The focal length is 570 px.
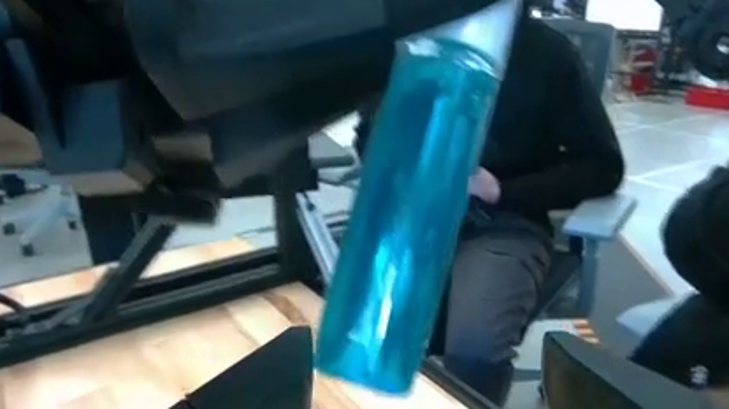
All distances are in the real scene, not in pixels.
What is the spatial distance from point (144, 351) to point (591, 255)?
1007 mm

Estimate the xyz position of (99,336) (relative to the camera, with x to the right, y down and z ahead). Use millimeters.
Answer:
(-259, 129, 551)

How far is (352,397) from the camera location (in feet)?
1.473

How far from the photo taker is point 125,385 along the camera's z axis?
0.476 meters

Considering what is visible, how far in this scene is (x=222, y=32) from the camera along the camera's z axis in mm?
94

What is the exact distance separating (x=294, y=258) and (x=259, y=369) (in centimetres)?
56.7

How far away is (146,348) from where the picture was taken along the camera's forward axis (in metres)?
0.534

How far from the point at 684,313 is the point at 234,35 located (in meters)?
0.620

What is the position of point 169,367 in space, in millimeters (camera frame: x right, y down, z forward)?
(-174, 146, 501)

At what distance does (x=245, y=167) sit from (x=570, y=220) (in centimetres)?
111.9

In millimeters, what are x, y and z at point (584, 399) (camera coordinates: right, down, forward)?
(34, 30, 85)

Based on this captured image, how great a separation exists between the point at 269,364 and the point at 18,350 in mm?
534

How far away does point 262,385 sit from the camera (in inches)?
3.05

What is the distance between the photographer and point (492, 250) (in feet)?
3.810

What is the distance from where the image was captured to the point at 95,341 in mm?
548

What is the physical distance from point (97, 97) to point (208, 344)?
0.469 metres

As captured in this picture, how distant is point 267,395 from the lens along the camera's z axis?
7.5cm

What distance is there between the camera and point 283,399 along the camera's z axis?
0.083 metres
